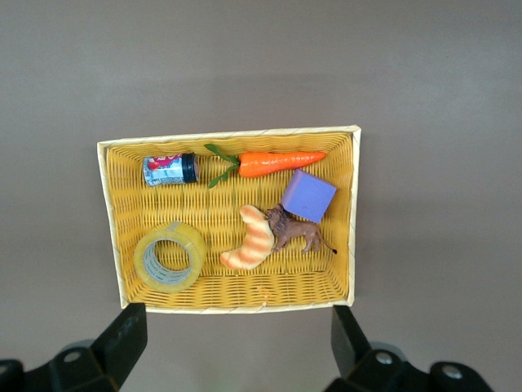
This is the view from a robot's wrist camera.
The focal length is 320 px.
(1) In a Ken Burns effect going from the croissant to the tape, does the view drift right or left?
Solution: Left
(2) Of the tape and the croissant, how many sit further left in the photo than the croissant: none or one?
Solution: One
